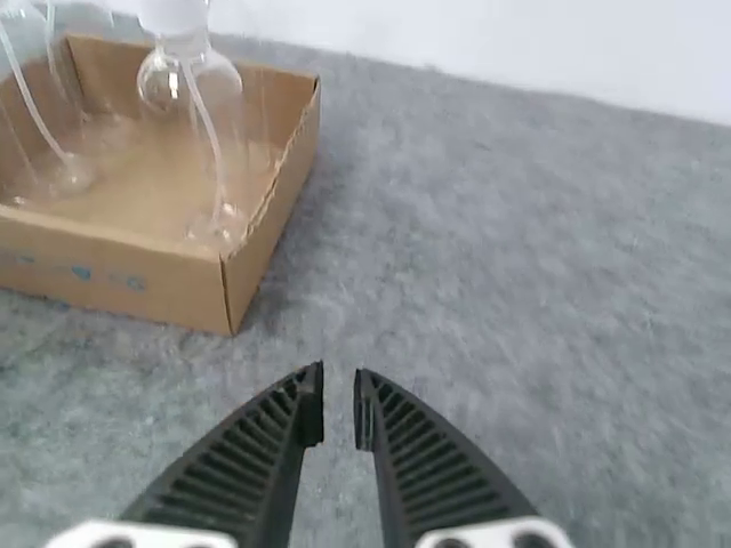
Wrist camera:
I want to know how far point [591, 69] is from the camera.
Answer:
The z-distance from the camera to point [591, 69] is 42.8 centimetres.
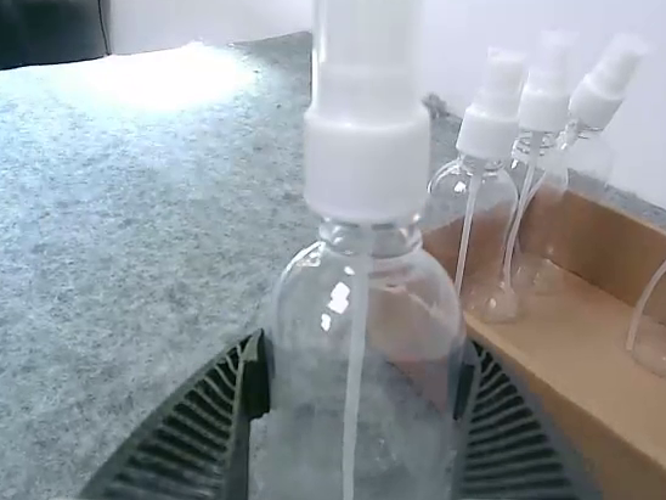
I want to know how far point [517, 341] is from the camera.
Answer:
The z-distance from the camera to point [517, 341] is 30.4 centimetres.
